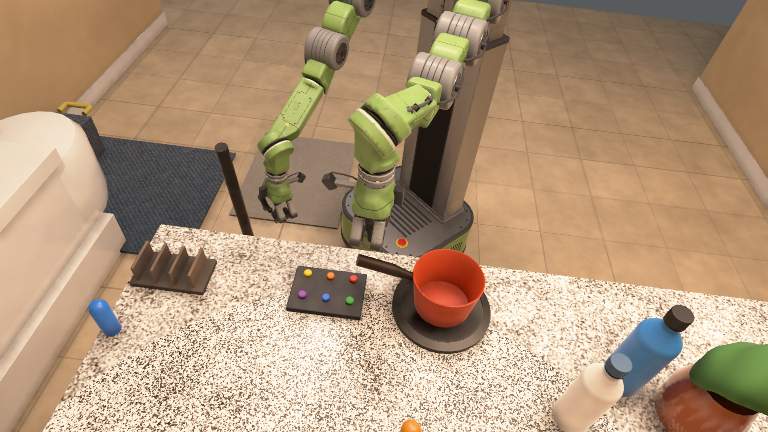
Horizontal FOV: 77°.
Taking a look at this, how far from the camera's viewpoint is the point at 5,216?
1.413 m

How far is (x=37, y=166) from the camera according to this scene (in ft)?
4.970

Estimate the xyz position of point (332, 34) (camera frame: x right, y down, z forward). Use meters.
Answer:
(-0.136, -0.480, 1.271)

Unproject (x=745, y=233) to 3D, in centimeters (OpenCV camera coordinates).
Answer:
(179.6, 8.7, 239.0)

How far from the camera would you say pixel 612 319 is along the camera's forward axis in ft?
3.094

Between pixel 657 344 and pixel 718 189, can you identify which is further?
pixel 718 189

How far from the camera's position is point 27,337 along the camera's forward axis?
1546 mm

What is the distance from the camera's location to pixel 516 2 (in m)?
4.107

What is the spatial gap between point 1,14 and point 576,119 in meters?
2.961

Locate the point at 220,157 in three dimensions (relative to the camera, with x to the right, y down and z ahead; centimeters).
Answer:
(-44.9, -16.1, 132.0)

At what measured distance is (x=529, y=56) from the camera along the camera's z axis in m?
3.469

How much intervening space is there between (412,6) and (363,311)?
3.532 metres

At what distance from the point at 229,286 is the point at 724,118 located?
3.214 m

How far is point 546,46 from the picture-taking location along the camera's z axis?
11.797 ft

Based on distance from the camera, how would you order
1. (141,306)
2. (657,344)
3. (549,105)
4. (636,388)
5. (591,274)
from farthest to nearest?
(549,105) > (591,274) > (141,306) > (636,388) > (657,344)

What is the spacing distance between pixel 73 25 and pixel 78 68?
212 mm

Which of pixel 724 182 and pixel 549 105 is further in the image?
pixel 549 105

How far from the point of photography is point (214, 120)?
2.679 meters

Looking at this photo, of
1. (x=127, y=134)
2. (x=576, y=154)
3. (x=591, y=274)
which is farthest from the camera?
(x=576, y=154)

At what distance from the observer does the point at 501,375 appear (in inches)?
33.27

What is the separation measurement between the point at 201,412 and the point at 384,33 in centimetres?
324.4

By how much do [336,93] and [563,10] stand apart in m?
2.344

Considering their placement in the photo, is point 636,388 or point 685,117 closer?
point 636,388
